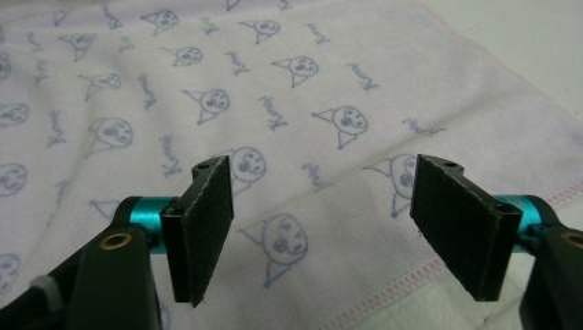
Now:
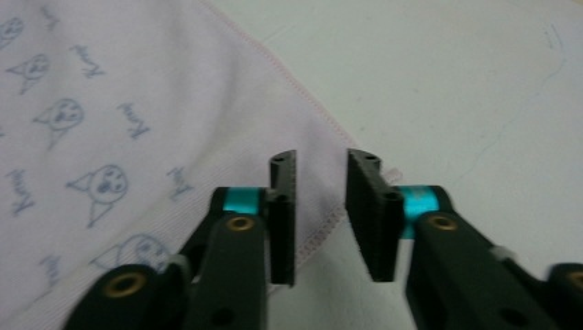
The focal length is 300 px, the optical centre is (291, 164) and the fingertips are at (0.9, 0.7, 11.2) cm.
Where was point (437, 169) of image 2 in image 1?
out of view
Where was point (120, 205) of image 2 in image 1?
[363, 137]
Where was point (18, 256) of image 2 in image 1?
[282, 159]
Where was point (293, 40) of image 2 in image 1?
[492, 36]
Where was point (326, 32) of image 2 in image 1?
[522, 33]
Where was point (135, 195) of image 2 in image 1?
[376, 133]
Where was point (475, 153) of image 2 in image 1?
out of view
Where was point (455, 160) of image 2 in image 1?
out of view
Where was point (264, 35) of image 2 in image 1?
[462, 28]
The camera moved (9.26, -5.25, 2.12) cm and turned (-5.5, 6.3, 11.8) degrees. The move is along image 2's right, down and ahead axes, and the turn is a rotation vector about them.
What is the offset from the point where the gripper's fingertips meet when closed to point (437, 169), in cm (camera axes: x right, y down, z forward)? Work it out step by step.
Same point in image 1: out of view, so can't triangulate
Depth ≈ 13.6 cm
Right of the camera = (x - centre x) · depth / focal length = (437 - 291) · 13.6 / 300 = 6.6 cm
Down from the camera = (y - centre y) · depth / focal length = (169 - 164) · 13.6 / 300 = 0.2 cm
Offset = (right, down, depth) - fingertips = (6.6, 0.2, 13.6) - (0.9, 0.7, 11.2) = (5.7, -0.5, 2.4) cm
Is that point where the fingertips would close? no
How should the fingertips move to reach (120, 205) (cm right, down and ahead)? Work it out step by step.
Same point in image 1: (363, 137)
Lens distortion: small
With the camera's turn undone = (363, 137) rotated by (5.5, -6.3, -11.8) degrees = (320, 98)
Parallax in x = 320 - 120 = 200 px
Pixels from centre = 320 - 291 = 29 px
Depth = (focal length · move right - pixels from centre · move ahead) / parallax = (300 · 9.26 - 29 · 2.12) / 200 = (2778 - 61.48) / 200 = 2716.52 / 200 = 13.6 cm
Right of the camera = (x - centre x) · depth / focal length = (120 - 291) · 13.6 / 300 = -7.8 cm
Down from the camera = (y - centre y) · depth / focal length = (205 - 164) · 13.6 / 300 = 1.9 cm
Offset = (right, down, depth) - fingertips = (-7.8, 1.9, 13.6) - (0.9, 0.7, 11.2) = (-8.7, 1.2, 2.4) cm
Is that point where the fingertips would close? no
